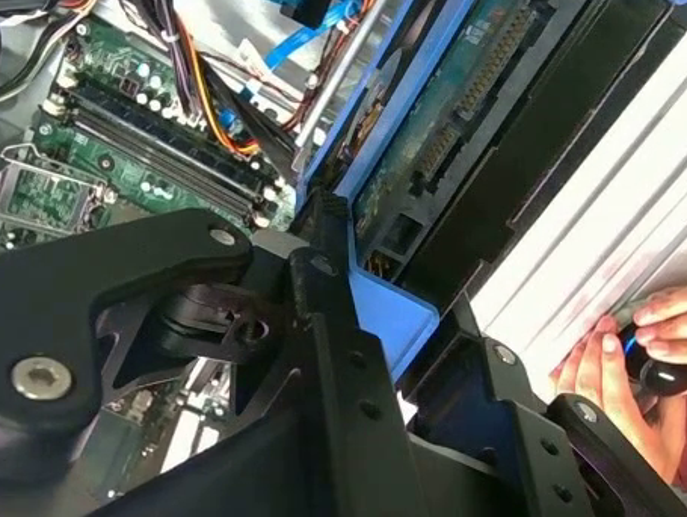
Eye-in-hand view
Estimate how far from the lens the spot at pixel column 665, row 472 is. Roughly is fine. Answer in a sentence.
The depth of the spot at pixel column 665, row 472 is 0.48 m.
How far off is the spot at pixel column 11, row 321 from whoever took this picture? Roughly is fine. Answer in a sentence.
The distance from the camera to the spot at pixel column 11, row 321 comes out to 0.07 m.
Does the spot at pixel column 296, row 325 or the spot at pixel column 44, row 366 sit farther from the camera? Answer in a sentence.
Of the spot at pixel column 296, row 325 and the spot at pixel column 44, row 366, the camera is farther from the spot at pixel column 296, row 325.
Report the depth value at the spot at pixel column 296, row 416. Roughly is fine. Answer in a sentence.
The spot at pixel column 296, row 416 is at a depth of 0.08 m.
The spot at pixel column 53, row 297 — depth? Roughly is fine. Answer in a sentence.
The distance from the camera to the spot at pixel column 53, row 297 is 0.08 m.
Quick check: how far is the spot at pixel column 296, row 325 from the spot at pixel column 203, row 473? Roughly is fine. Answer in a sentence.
As the crow flies, the spot at pixel column 296, row 325 to the spot at pixel column 203, row 473 is 0.04 m.
